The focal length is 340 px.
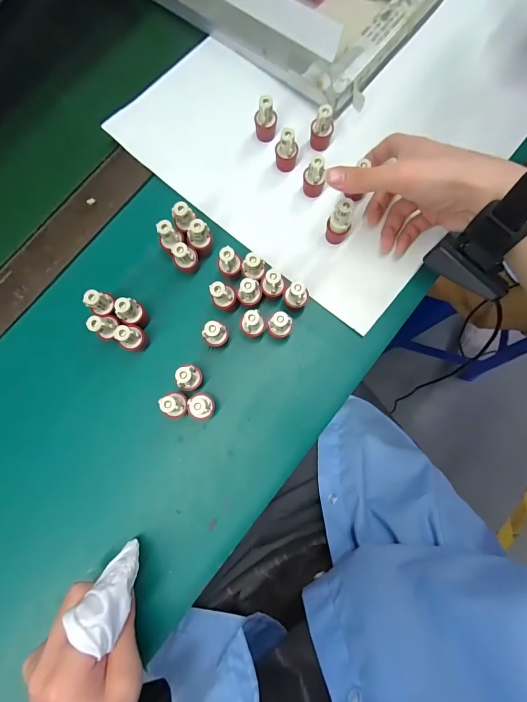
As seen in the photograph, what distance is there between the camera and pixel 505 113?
14.95 inches

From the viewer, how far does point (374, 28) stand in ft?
1.180

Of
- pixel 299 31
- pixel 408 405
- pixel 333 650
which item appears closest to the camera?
pixel 333 650

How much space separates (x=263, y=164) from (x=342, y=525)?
0.400 meters

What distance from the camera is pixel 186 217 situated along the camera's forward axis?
1.065 feet

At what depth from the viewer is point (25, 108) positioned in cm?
40.6

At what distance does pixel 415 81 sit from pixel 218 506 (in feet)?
1.670

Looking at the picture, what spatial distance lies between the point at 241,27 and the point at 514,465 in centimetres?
127.2

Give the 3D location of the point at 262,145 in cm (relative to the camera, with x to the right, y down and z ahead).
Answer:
(-0.1, -22.5, 37.4)

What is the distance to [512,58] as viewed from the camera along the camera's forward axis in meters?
0.380

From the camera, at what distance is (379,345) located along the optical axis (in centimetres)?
33.3

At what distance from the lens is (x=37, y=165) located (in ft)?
1.321

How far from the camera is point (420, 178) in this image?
259 millimetres

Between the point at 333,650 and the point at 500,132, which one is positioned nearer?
the point at 333,650

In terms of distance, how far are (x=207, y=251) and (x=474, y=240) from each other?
238 millimetres

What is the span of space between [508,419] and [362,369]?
3.309 feet

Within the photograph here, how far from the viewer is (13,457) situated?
0.354 m

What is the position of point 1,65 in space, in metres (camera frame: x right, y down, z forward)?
(-0.313, -0.341, 0.409)

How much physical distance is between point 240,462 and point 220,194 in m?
0.278

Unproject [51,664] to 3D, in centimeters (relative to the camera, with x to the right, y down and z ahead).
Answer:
(-14.9, 22.0, 24.0)

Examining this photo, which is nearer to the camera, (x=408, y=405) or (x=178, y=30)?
(x=178, y=30)

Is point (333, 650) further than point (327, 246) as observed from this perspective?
No

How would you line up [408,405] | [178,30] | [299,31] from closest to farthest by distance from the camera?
1. [299,31]
2. [178,30]
3. [408,405]
